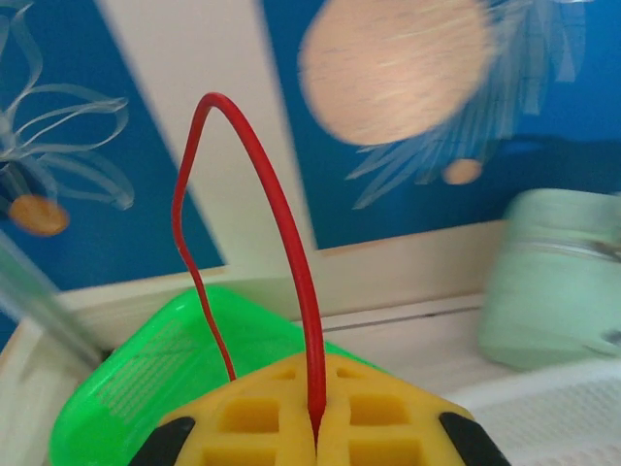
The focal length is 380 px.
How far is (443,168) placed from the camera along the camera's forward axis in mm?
436

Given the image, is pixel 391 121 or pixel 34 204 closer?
pixel 391 121

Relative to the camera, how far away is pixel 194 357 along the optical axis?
56.1 centimetres

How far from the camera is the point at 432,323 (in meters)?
0.555

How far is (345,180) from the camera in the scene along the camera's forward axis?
0.440 m

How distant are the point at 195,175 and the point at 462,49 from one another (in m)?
0.298

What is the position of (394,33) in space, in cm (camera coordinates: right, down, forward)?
(7.4, -17.6, 33.6)

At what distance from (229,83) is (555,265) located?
1.106 feet

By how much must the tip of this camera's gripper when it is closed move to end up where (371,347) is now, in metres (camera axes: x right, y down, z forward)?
(0.084, 0.129, 0.451)

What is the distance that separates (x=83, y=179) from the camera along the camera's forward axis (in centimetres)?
42.0

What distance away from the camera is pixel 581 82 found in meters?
0.375

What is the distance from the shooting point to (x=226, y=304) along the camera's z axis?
523 millimetres

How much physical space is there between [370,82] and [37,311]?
1.737 ft

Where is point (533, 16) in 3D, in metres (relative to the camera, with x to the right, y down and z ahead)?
(0.196, -0.190, 0.332)

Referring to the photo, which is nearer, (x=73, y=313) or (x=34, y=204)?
(x=34, y=204)

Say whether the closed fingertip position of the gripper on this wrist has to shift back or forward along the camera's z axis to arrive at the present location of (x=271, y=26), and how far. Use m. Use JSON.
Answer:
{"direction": "forward", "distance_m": 0.234}

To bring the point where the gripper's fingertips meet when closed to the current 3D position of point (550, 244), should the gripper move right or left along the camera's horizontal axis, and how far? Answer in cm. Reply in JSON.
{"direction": "right", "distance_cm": 20.8}

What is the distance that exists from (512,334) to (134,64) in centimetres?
47.6

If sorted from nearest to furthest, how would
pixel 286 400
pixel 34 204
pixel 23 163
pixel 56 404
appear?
pixel 286 400
pixel 23 163
pixel 34 204
pixel 56 404

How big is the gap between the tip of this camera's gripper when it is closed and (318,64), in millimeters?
320

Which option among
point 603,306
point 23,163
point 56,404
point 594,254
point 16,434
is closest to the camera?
point 594,254

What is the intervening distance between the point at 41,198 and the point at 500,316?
531 millimetres

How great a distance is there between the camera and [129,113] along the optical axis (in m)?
0.372

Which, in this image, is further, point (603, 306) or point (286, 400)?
point (603, 306)

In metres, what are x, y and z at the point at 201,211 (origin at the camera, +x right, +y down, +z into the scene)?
(-0.132, -0.026, 0.460)

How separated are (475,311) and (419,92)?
33.4 centimetres

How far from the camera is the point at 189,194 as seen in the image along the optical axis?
44.3 centimetres
